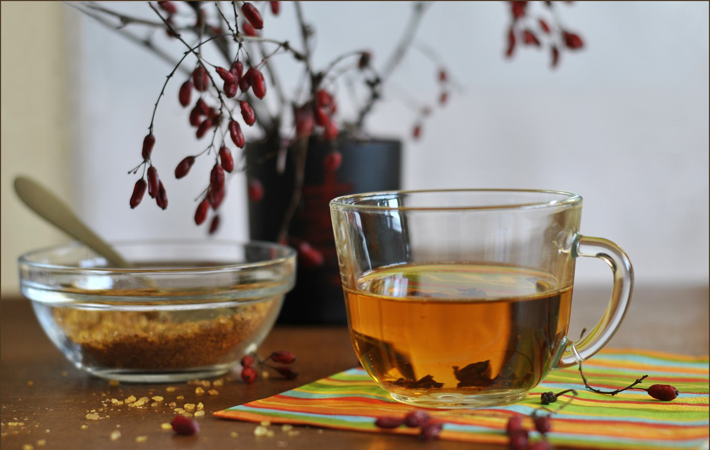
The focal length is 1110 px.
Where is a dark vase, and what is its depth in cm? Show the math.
Position in the image: (316, 213)
Edges: (291, 322), (331, 145)
Size in the image = √((331 − 291)² + (322 − 145)²) = 181 px
Actual size ≈ 8.9 cm
Distance from the camera = focal length × actual size ÷ size in the image = 1110 × 8.9 ÷ 181 = 54.6 cm
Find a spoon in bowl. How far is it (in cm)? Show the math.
Position in the image: (64, 219)
Edges: (15, 179), (128, 268)
Size in the image = √((128 − 15)² + (268 − 179)²) = 144 px
Actual size ≈ 6.4 cm
Distance from the camera = focal length × actual size ÷ size in the image = 1110 × 6.4 ÷ 144 = 49.3 cm
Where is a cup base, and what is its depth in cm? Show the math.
Position in the image: (461, 399)
Edges: (394, 399), (526, 396)
Size in the image = √((526 − 394)² + (399 − 396)²) = 132 px
Actual size ≈ 4.6 cm
Distance from the camera = focal length × actual size ÷ size in the image = 1110 × 4.6 ÷ 132 = 38.7 cm
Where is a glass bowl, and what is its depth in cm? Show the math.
Position in the image: (157, 304)
Edges: (34, 308), (281, 300)
Size in the image = √((281 − 34)² + (308 − 300)²) = 247 px
Actual size ≈ 9.8 cm
Distance from the camera = focal length × actual size ÷ size in the image = 1110 × 9.8 ÷ 247 = 44.0 cm
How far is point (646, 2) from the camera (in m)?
0.71
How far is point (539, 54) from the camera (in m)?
0.73
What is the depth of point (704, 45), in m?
0.71
